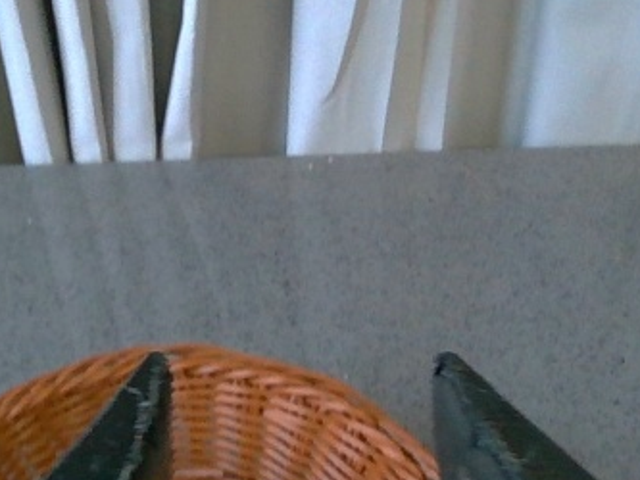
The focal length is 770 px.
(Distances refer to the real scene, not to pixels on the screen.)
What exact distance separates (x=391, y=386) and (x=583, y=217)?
21.8 cm

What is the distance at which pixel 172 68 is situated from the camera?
568 mm

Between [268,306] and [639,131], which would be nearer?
[268,306]

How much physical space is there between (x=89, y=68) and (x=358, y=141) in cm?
21.5

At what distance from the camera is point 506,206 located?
22.27 inches

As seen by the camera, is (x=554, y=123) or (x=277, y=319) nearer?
(x=277, y=319)

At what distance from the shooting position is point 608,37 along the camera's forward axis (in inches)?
22.22

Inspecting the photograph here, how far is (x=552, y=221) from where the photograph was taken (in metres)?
0.550

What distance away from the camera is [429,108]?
60.1cm

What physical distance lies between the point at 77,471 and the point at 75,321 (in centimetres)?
40.5

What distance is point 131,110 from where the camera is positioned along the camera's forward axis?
577 mm

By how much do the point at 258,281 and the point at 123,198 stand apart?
144mm

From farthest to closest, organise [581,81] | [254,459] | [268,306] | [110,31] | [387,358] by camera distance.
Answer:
[581,81] > [110,31] > [268,306] > [387,358] > [254,459]

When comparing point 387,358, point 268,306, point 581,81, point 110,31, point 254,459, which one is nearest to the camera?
point 254,459

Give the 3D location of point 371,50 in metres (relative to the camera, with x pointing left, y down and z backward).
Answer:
(-0.036, -0.136, -0.550)

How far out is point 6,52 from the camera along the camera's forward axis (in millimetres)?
541

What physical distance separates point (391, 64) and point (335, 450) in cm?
31.7

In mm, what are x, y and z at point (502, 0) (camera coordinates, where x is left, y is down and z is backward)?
(-131, -173, -561)

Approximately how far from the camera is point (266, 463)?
0.343m

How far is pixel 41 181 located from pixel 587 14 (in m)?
0.425

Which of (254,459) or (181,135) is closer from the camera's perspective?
(254,459)

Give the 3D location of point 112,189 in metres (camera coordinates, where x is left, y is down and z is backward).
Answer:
(0.161, -0.039, -0.578)

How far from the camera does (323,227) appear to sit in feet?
1.774
